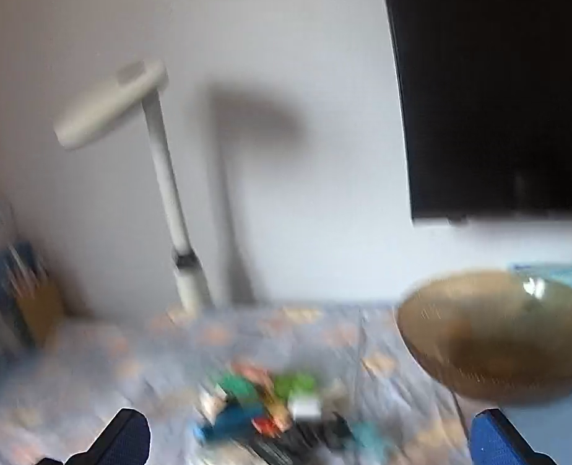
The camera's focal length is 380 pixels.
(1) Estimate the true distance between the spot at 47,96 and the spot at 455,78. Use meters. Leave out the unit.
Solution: 0.713
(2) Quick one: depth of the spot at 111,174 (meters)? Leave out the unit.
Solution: 0.643
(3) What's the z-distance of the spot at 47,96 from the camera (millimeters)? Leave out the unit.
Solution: 624
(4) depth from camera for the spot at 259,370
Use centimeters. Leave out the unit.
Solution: 41.5
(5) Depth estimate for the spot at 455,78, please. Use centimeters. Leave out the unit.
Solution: 41.7
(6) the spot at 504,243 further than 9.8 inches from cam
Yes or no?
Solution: yes
